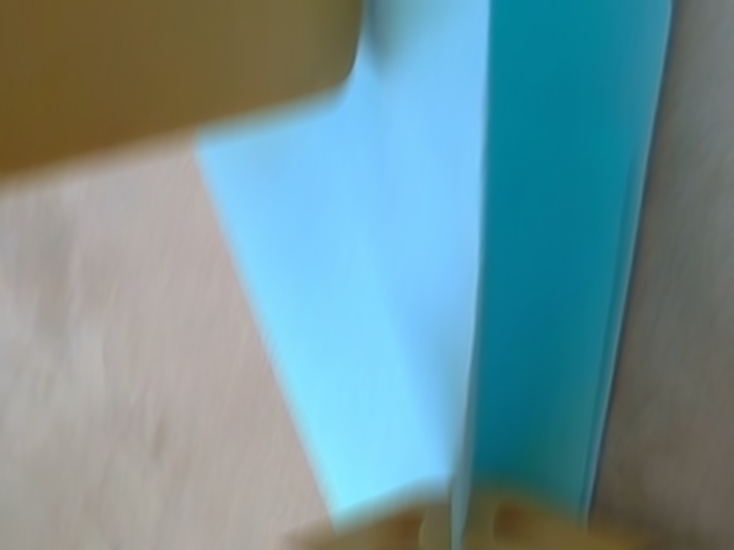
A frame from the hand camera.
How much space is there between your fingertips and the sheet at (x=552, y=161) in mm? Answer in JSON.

{"result_mm": 46}

